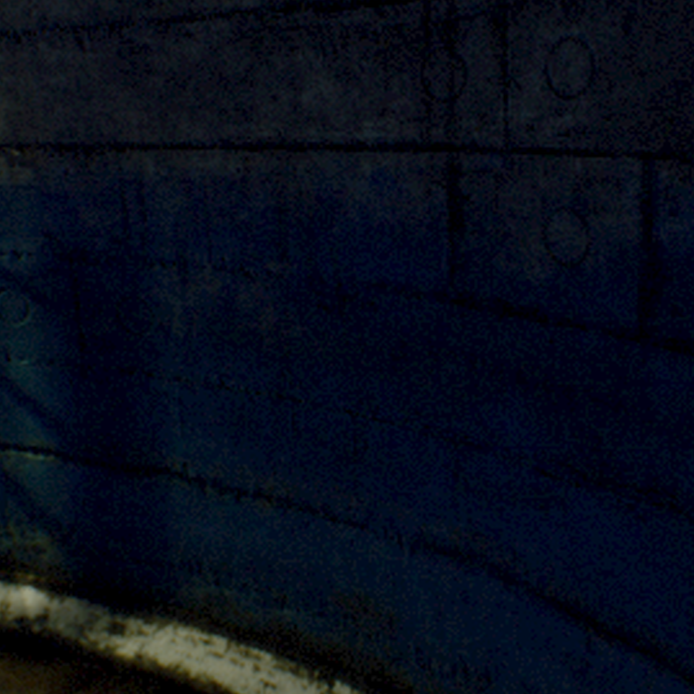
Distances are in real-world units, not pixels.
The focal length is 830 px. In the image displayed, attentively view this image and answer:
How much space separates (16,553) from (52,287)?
98 centimetres

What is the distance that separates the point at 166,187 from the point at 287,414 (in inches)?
28.1

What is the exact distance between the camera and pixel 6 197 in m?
2.63

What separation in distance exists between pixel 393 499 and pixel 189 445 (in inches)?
28.3

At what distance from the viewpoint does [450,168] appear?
5.79 feet

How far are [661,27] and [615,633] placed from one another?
3.92 feet

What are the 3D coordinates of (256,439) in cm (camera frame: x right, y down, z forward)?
(-24, 24, 240)

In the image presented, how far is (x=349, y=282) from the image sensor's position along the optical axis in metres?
2.05

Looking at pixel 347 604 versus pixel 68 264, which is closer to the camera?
pixel 347 604

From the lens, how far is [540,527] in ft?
5.96

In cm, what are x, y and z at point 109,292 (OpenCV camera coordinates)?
(-69, -18, 255)

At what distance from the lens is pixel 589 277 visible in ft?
5.09

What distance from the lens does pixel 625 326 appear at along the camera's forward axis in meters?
1.51

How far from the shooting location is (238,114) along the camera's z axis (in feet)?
6.99

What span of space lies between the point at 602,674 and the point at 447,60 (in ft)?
4.37

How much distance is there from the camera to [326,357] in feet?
7.13

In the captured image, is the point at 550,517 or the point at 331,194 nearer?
the point at 550,517

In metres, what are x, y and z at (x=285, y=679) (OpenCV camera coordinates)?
(-0.16, 0.92, 2.52)

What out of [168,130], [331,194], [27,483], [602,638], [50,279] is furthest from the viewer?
[27,483]

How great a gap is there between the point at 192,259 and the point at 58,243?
0.50 meters

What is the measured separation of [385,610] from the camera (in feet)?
7.42

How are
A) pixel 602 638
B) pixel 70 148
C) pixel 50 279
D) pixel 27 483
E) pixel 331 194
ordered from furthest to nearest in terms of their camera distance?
1. pixel 27 483
2. pixel 50 279
3. pixel 70 148
4. pixel 331 194
5. pixel 602 638

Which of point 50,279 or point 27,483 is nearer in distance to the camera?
point 50,279
